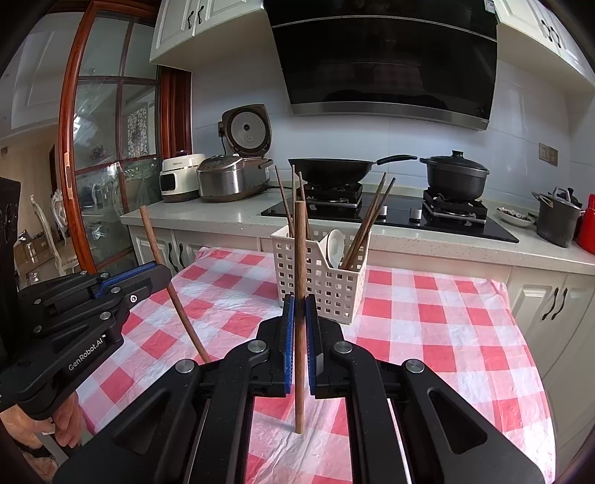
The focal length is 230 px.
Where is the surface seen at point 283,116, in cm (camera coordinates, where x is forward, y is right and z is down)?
(104.0, -8.0, -65.9)

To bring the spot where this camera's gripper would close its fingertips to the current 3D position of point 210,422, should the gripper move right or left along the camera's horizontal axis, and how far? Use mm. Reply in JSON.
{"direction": "left", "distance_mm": 24}

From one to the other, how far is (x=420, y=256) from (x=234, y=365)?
54.0 centimetres

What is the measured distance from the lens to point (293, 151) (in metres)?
1.098

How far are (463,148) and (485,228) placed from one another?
1.714 feet

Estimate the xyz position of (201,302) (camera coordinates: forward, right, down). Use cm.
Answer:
(44.3, -20.5, 11.8)

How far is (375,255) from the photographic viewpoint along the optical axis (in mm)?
548

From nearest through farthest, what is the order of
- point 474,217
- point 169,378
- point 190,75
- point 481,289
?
1. point 169,378
2. point 481,289
3. point 474,217
4. point 190,75

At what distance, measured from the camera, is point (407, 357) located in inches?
11.56

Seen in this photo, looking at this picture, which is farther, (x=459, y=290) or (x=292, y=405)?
(x=459, y=290)

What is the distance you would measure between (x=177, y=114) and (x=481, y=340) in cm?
173.6

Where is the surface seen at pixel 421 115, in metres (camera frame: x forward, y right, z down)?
(0.760, 0.523, -0.553)

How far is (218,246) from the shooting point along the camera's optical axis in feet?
2.351

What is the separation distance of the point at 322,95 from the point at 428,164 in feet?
1.729

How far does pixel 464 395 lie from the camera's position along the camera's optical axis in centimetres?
20.3

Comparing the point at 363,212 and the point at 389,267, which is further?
the point at 363,212

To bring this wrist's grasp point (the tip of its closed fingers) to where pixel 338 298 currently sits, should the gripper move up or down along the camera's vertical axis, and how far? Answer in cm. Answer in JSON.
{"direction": "down", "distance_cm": 4.8}

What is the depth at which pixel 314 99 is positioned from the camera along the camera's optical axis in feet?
2.793

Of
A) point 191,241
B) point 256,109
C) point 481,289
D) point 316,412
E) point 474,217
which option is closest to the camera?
point 316,412

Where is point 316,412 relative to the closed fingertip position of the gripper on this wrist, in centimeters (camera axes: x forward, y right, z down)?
(9.8, 2.1, 16.7)

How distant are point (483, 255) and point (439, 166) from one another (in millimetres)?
326

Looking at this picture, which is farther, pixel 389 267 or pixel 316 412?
pixel 389 267

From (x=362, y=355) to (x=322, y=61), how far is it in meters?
0.995

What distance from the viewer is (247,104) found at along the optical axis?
106.4cm

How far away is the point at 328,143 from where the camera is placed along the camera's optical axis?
1.026 meters

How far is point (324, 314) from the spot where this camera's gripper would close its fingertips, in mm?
276

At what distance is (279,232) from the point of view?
39.1cm
